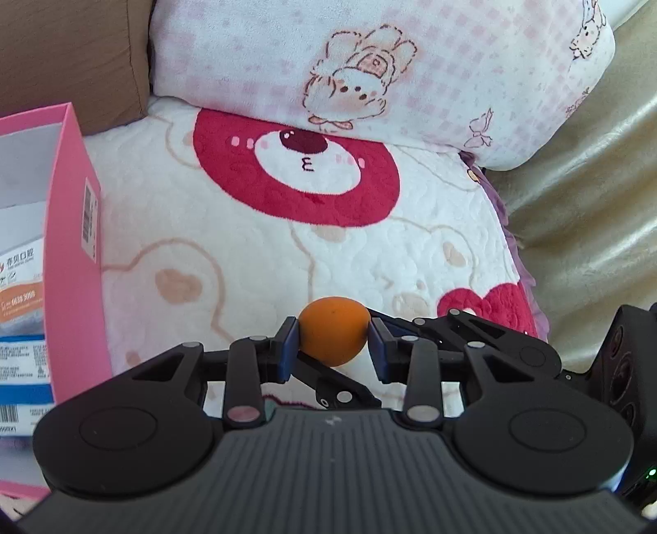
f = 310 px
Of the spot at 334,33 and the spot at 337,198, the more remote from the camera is the spot at 337,198.
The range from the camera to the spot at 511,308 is 34.5 centimeters.
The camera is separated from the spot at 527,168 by 59.9 centimeters.
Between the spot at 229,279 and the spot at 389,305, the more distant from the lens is the spot at 389,305.
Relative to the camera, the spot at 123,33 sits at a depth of 14.8 centimeters.
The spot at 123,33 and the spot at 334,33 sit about 17.8 centimeters from each other.
